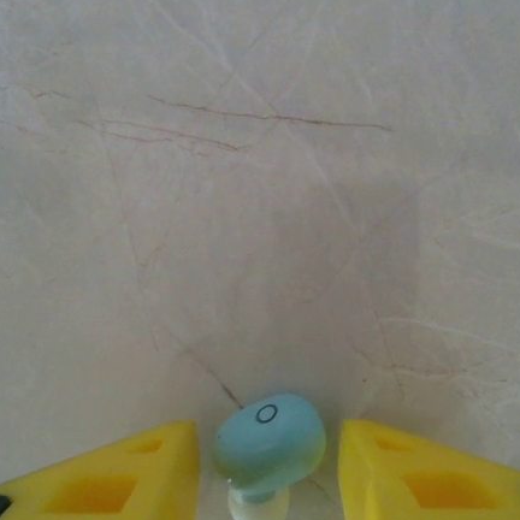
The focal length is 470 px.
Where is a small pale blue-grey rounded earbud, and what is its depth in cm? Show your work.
Position in the image: (270, 444)
Edge pixels: (219, 429), (299, 480)
Size in pixels = √((299 − 219)² + (480 − 429)²) = 95 px
Actual size ≈ 1.7 cm
Depth = focal length × actual size / size in pixels = 470 × 1.7 / 95 = 8.4 cm
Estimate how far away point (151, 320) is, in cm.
9.8
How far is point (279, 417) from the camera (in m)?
0.087
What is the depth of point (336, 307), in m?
0.092
